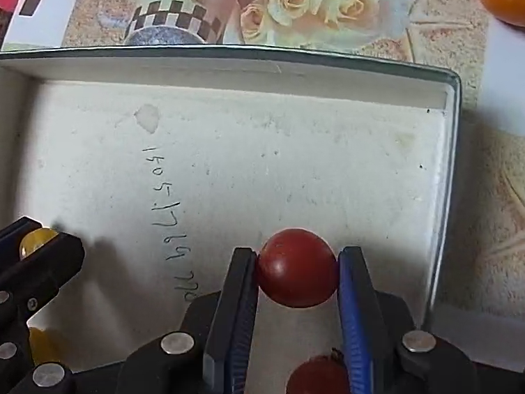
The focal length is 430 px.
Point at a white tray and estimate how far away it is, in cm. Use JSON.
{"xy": [341, 148], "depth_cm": 14.9}
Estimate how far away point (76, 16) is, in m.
0.195
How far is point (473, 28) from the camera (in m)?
0.145
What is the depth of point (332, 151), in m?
0.149
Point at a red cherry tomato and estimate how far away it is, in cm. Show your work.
Position in the image: (299, 274)
Opposite edges: (298, 229), (298, 307)
Span in pixels = 307 - 229 = 78 px
Actual span: about 2.1 cm
Distance = focal length * actual span / span in pixels = 430 * 2.1 / 78 = 11.6 cm
